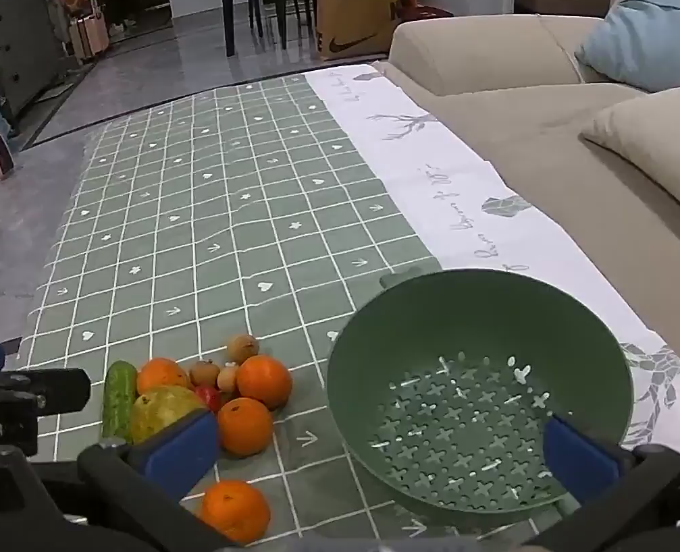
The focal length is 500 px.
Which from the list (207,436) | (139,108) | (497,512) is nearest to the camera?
(207,436)

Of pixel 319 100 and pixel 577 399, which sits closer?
pixel 577 399

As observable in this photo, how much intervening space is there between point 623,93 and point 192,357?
92.1cm

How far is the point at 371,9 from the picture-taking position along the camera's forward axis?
95.47 inches

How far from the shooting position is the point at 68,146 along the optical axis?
2.14 metres

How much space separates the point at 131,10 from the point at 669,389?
19.544 ft

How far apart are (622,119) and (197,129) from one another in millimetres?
707

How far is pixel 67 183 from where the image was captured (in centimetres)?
179.7

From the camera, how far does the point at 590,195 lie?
57.8 centimetres

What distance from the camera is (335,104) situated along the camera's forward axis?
89.5cm

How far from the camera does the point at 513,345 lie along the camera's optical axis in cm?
38.3

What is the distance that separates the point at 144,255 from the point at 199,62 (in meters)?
2.82

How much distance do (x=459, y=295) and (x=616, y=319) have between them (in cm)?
17.3

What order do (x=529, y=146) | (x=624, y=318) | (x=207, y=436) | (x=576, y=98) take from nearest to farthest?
(x=207, y=436), (x=624, y=318), (x=529, y=146), (x=576, y=98)

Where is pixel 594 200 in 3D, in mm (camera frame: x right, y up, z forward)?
(314, 96, 567)

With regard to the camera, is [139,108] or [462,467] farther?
[139,108]

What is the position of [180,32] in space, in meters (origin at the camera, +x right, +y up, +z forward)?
(-1.435, 2.135, 3.935)

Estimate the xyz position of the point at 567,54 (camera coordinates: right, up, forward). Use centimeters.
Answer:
(50.0, 50.7, 97.8)

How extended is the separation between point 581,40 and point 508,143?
555mm

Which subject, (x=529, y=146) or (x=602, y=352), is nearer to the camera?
(x=602, y=352)

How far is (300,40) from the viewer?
3031 millimetres

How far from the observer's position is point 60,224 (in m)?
0.68

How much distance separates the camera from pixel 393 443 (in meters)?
0.36
